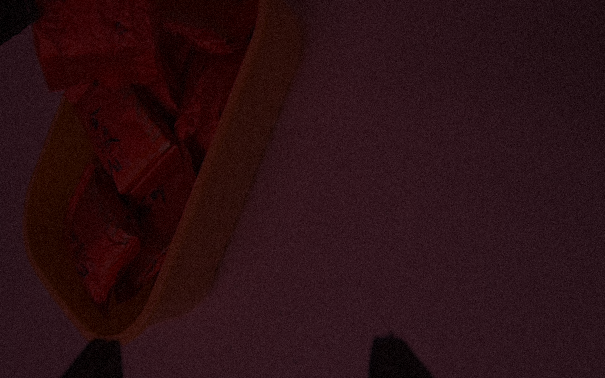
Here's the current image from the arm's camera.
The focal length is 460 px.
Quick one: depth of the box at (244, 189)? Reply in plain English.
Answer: In this image, the depth of the box at (244, 189) is roughly 30.9 cm.
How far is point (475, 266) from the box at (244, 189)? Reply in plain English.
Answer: Measured point to point, point (475, 266) and the box at (244, 189) are 13.9 cm apart.
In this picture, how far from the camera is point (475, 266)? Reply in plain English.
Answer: The camera depth at point (475, 266) is 25.2 cm.
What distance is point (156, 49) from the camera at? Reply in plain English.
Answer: Point (156, 49) sits 20.8 cm from the camera.
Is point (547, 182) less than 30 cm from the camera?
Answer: yes
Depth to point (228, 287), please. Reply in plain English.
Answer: The estimated depth of point (228, 287) from the camera is 32.5 cm.
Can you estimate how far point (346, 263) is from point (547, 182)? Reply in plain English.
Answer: Measured in 3D, the distance from point (547, 182) to point (346, 263) is 11.0 cm.
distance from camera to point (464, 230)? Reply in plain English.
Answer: The distance between the camera and point (464, 230) comes out to 25.5 cm.
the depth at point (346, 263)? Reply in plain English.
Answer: Seen from the camera, point (346, 263) lies at a depth of 28.5 cm.
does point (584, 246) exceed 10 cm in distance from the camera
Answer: yes
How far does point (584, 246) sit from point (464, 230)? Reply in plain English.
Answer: A string stretched from point (464, 230) to point (584, 246) would measure 4.9 cm.
